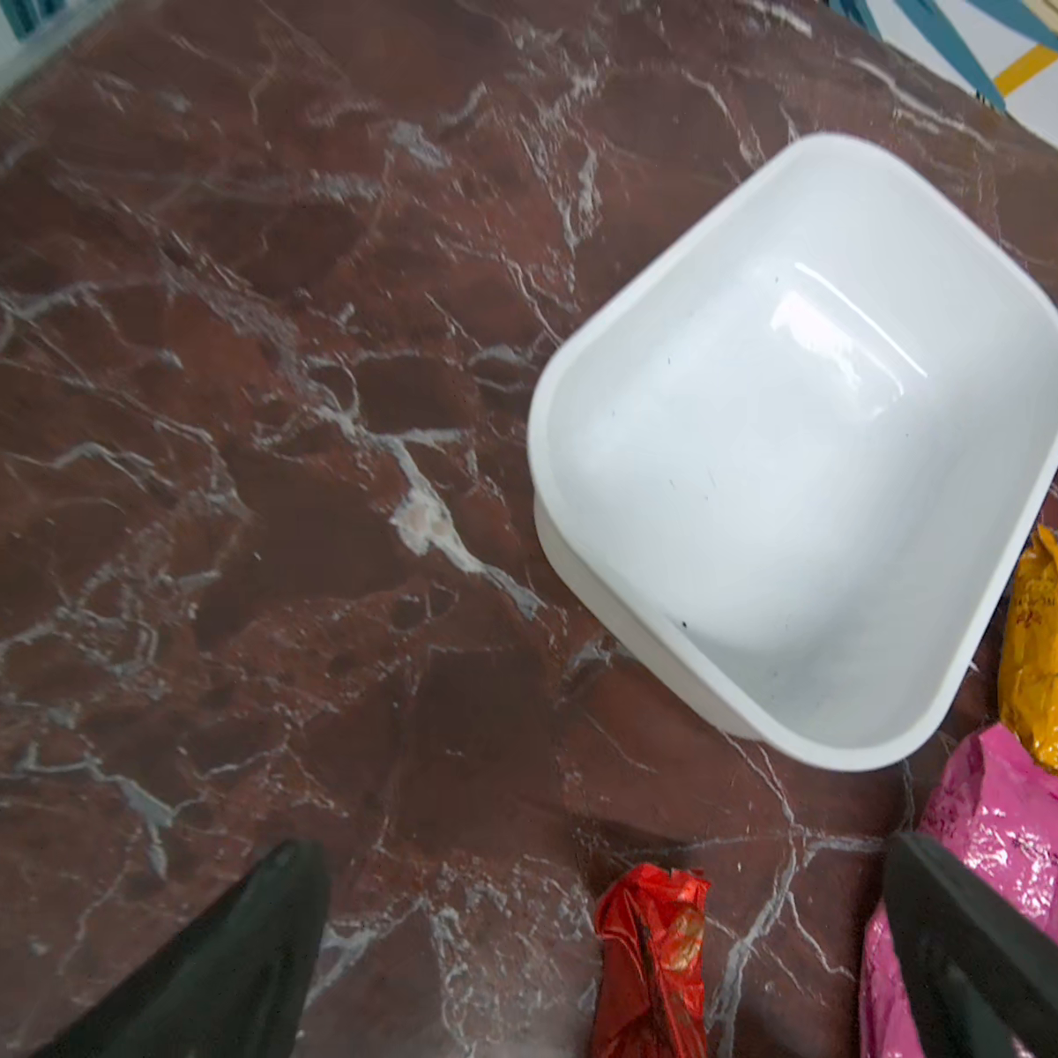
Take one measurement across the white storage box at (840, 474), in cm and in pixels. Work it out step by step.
Real size: about 16.5 cm
Endpoints: (634, 279), (990, 616)
Size in pixels = sqrt((990 - 634)^2 + (616 - 279)^2) = 490 px
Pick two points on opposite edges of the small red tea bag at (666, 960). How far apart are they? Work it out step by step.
Real size: about 3.3 cm
Endpoints: (602, 960), (703, 961)
Size in pixels = sqrt((703 - 602)^2 + (961 - 960)^2) = 101 px
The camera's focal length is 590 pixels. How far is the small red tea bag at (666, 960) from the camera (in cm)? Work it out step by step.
Distance from the camera = focal length * real size / size in pixels = 590 * 3.3 / 101 = 19.3 cm
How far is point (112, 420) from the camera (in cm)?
21.1
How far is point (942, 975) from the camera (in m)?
0.082
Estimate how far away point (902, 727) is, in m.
0.186
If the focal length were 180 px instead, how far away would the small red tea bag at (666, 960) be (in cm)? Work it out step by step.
Distance from the camera = focal length * real size / size in pixels = 180 * 3.3 / 101 = 5.9 cm
